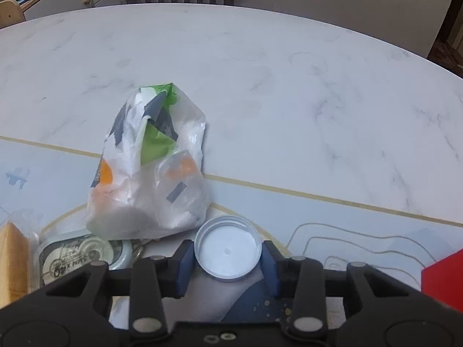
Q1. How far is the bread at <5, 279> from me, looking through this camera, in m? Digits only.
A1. 0.114

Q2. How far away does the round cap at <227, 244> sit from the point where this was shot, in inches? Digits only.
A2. 5.9

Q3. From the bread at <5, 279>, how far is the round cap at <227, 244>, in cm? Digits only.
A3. 13.9

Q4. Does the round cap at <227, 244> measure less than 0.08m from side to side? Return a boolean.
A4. True

